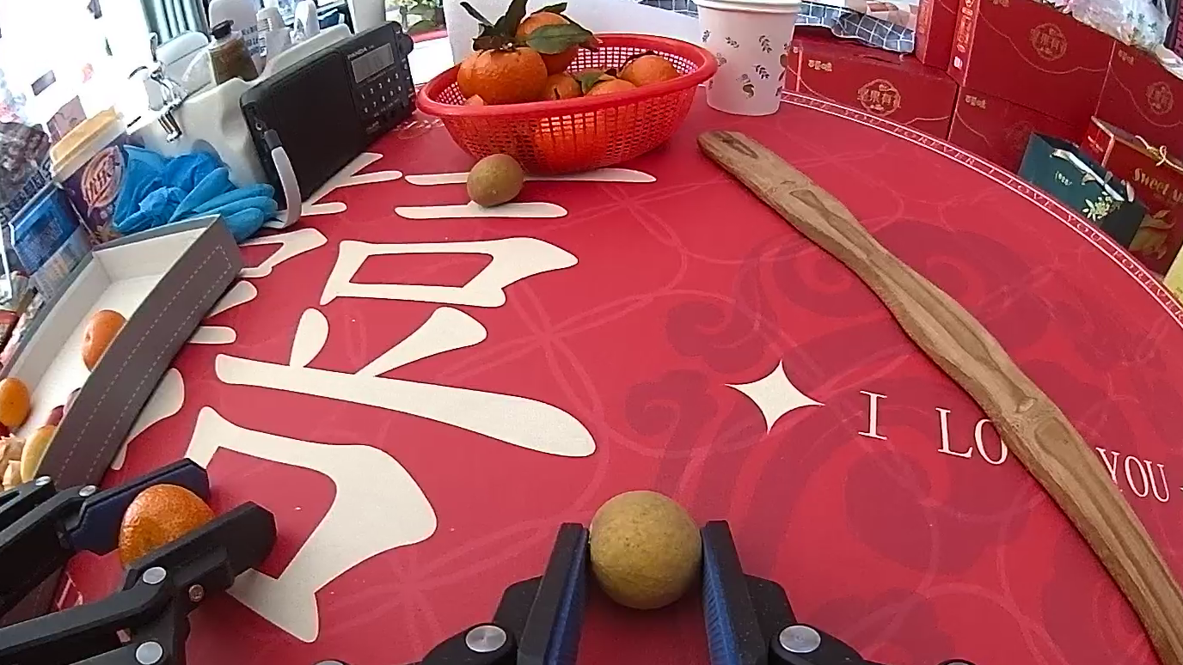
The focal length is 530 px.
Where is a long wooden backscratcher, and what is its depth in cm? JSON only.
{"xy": [984, 365], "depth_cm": 15.8}
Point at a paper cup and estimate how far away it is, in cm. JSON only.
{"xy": [744, 51], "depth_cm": 28.1}
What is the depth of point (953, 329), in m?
0.17
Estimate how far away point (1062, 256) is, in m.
0.22
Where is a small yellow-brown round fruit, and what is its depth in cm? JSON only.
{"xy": [645, 550], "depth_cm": 10.5}
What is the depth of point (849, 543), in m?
0.13
